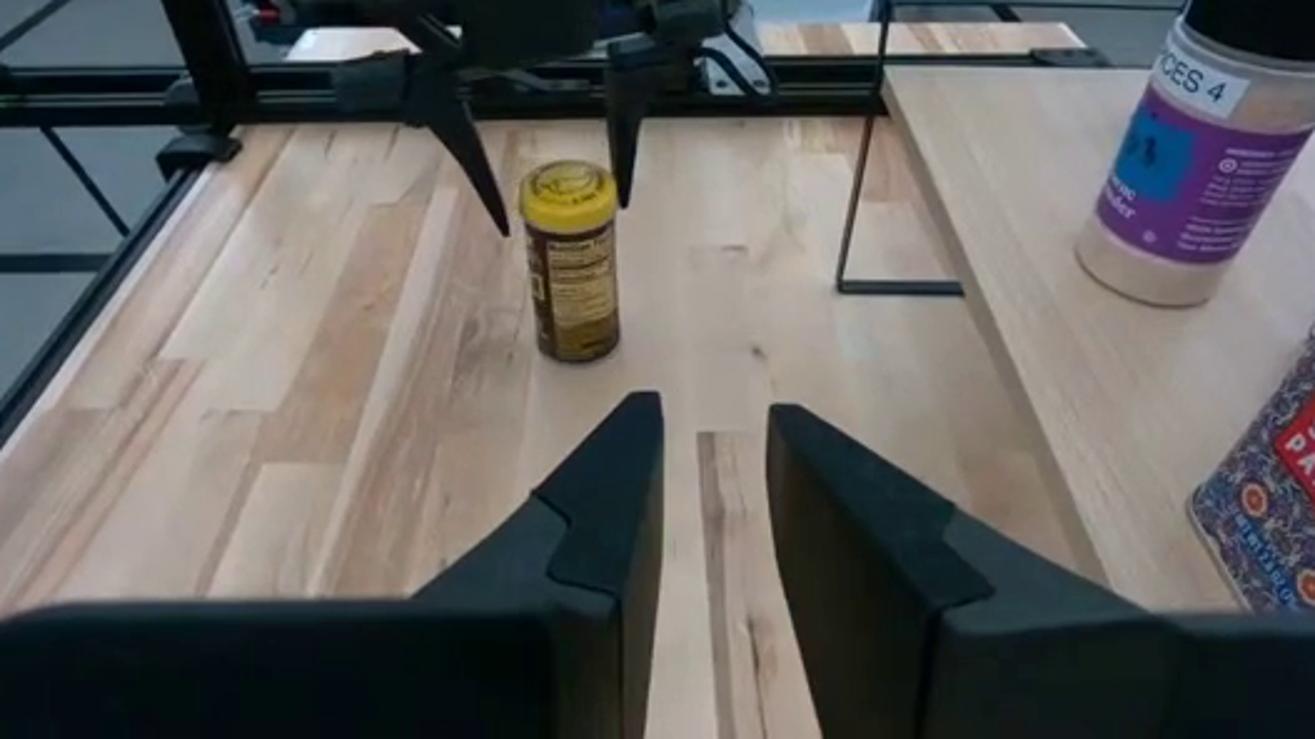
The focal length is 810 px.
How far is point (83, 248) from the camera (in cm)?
189.9
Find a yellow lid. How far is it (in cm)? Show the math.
Pixel: (570, 188)
Edges: (520, 197), (615, 197)
Apparent size = 615 − 520 = 95 px
Real size ≈ 4.6 cm
Distance from the camera = focal length × real size / apparent size = 810 × 4.6 / 95 = 39.2 cm
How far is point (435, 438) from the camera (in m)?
0.424
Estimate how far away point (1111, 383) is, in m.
0.252
